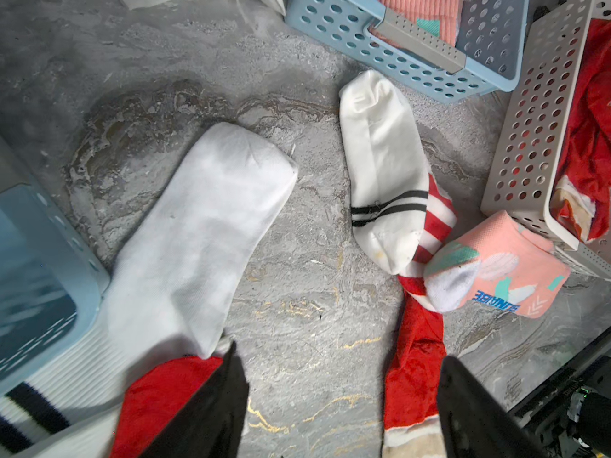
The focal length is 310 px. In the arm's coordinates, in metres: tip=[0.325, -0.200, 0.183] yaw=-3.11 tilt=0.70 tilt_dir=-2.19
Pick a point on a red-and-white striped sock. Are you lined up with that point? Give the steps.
Red-and-white striped sock: pixel (413, 450)
Going straight down, the gripper lands at: (247, 284)
Offset right in the picture ≈ 0.157 m
Offset up in the picture ≈ -0.161 m
Picture right, in the arm's axes = (cos(yaw), sin(yaw)) = (cos(-3.11), sin(-3.11)) = (-1.000, -0.032)
Picture up, in the arm's axes = (-sin(yaw), cos(yaw)) = (0.032, -1.000)
Move = offset right × picture right + offset up × picture up = 0.157 × (-1.000, -0.032) + (-0.161) × (0.032, -1.000) = (-0.162, 0.156) m
New position = tip + move = (0.325, -0.200) + (-0.162, 0.156) = (0.163, -0.044) m
Distance to move = √((-0.162)² + 0.156²) = 0.225 m
Lined up (within 0.02 m)? 0.225 ≥ 0.02, so no
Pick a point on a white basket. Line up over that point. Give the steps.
White basket: pixel (526, 149)
Going straight down, the gripper lands at: (247, 284)
Offset right in the picture ≈ 0.284 m
Offset up in the picture ≈ 0.120 m
Picture right, in the arm's axes = (cos(yaw), sin(yaw)) = (cos(-3.11), sin(-3.11)) = (-1.000, -0.032)
Picture up, in the arm's axes = (-sin(yaw), cos(yaw)) = (0.032, -1.000)
Move = offset right × picture right + offset up × picture up = 0.284 × (-1.000, -0.032) + 0.120 × (0.032, -1.000) = (-0.280, -0.129) m
New position = tip + move = (0.325, -0.200) + (-0.280, -0.129) = (0.045, -0.329) m
Distance to move = √((-0.280)² + (-0.129)²) = 0.308 m
Lined up to begin with (within 0.02 m)? 0.308 ≥ 0.02, so no
